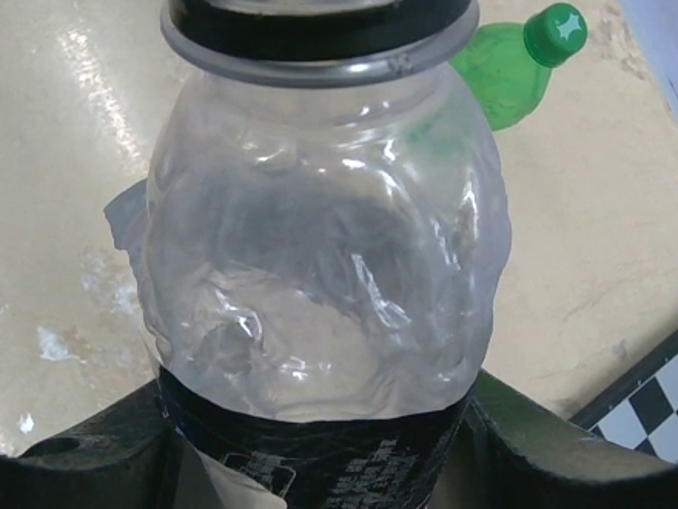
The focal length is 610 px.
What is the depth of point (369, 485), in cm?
8.0
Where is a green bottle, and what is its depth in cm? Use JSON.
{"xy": [506, 64], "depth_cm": 35.7}
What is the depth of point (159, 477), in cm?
7.1
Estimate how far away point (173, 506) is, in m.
0.075
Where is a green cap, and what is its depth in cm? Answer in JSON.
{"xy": [558, 30], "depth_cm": 32.9}
